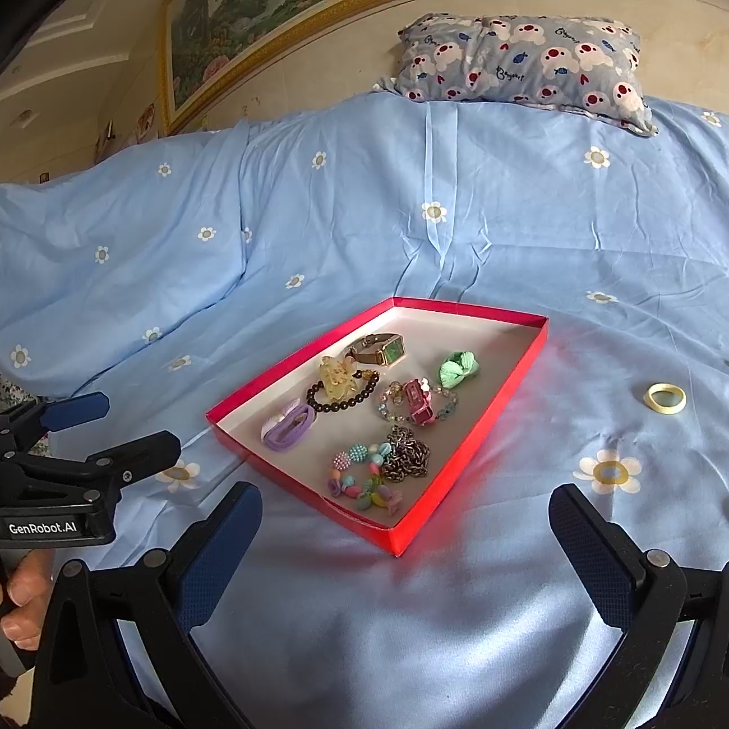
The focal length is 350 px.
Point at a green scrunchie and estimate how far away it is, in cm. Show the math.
Position in the image: (459, 365)
Opposite edges: (439, 379), (474, 357)
Apparent span = √((474 - 439)² + (379 - 357)²) = 41 px
True span ≈ 3.8 cm
Depth = focal length × true span / apparent span = 350 × 3.8 / 41 = 32.4 cm
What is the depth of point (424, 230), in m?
0.56
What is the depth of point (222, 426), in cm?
28.0
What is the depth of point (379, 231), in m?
0.61
